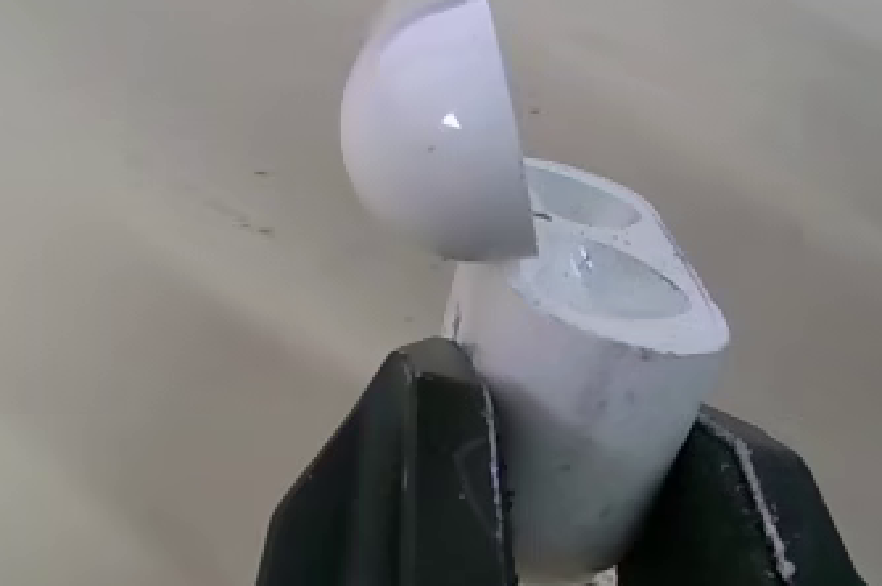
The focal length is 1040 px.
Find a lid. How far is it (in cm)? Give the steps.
Location: (431, 149)
Endpoints: (341, 144), (514, 107)
Size in the image = √((514 - 341)² + (144 - 107)²) = 177 px
Real size ≈ 1.4 cm
Distance from the camera = focal length × real size / size in the image = 1040 × 1.4 / 177 = 8.2 cm
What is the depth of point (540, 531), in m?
0.083
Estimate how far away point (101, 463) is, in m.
0.131
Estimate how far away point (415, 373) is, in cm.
7.8
